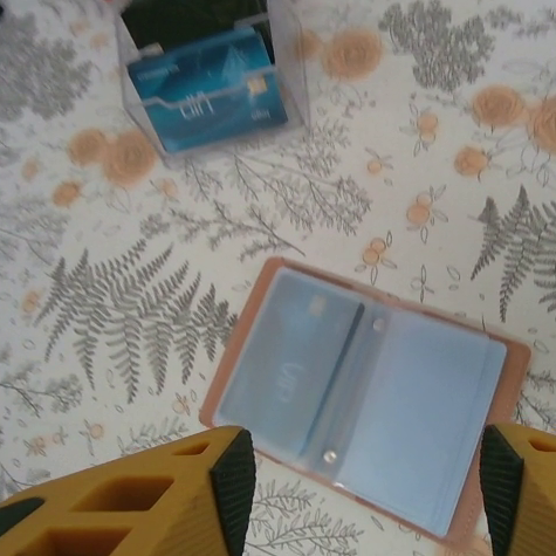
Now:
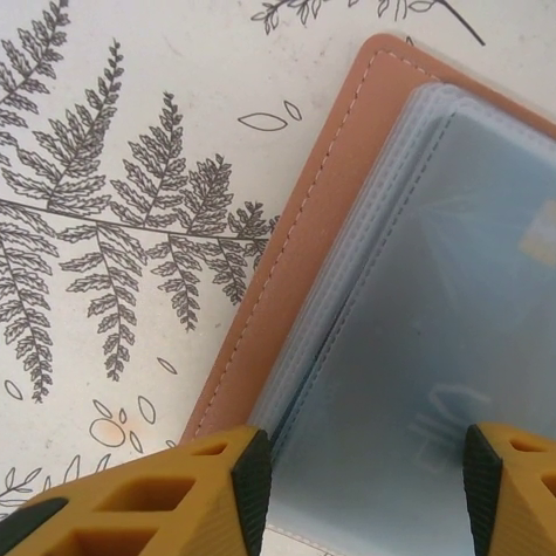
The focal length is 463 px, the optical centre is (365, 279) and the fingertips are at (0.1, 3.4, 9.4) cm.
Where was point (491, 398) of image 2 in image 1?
[303, 367]
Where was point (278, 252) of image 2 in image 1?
[238, 328]
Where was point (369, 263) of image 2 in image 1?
[260, 326]
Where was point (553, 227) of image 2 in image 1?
[317, 303]
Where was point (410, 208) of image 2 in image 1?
[273, 305]
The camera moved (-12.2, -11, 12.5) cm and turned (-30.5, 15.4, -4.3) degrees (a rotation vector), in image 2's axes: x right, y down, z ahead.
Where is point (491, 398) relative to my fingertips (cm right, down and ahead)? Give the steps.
In image 1: (303, 367)
Lens distortion: small
With the camera's turn undone = (303, 367) rotated by (30.5, -15.4, 4.3) degrees = (161, 97)
Shift in x = 161 - 491 = -330 px
Pixels from centre = 161 - 365 = -204 px
Depth = (focal length · move right - pixels from centre · move ahead) / shift = (463 · (-12.2) - (-204) · 12.5) / (-330) = (-5648.6 - (-2550)) / (-330) = -3098.6 / (-330) = 9.4 cm
Right of the camera = (x - centre x) · depth / focal length = (491 - 365) · 9.4 / 463 = 2.6 cm
Down from the camera = (y - centre y) · depth / focal length = (398 - 279) · 9.4 / 463 = 2.4 cm
From the fingertips = (right, down, depth) - fingertips = (2.6, 2.4, 9.4) - (0.1, 3.4, 9.4) = (2.5, -1.0, 0.0) cm
Between the fingers? maybe
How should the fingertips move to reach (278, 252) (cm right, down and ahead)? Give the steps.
In image 1: (238, 328)
Lens distortion: small
With the camera's turn undone = (238, 328) rotated by (30.5, -15.4, 4.3) degrees = (70, 37)
Shift in y = 37 - 252 = -215 px
Pixels from centre = 37 - 279 = -242 px
Depth = (focal length · move down - pixels from centre · move ahead) / shift = (463 · (-11) - (-242) · 12.5) / (-215) = (-5093 - (-3025)) / (-215) = -2068 / (-215) = 9.6 cm
Right of the camera = (x - centre x) · depth / focal length = (278 - 365) · 9.6 / 463 = -1.8 cm
Down from the camera = (y - centre y) · depth / focal length = (252 - 279) · 9.6 / 463 = -0.6 cm
From the fingertips = (right, down, depth) - fingertips = (-1.8, -0.6, 9.6) - (0.1, 3.4, 9.4) = (-1.9, -4.0, 0.2) cm
Between the fingers? no
